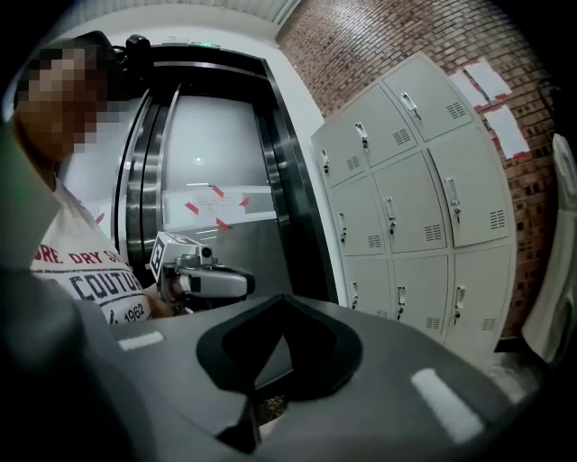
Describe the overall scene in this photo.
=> A wide-angle view shows an indoor space with a bank of pale grey lockers against a brick wall and a dark-framed glass door beside it. On the left, a person with a blurred face, wearing a white top with printed lettering, is by a handheld device. Dark gripper parts fill the bottom of the view.
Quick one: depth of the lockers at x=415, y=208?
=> Roughly 47.2 cm.
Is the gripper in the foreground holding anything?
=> No object can be seen held in the gripper.
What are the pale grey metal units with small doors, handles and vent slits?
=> Storage lockers
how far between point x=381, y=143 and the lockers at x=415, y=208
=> Roughly 35.4 cm.
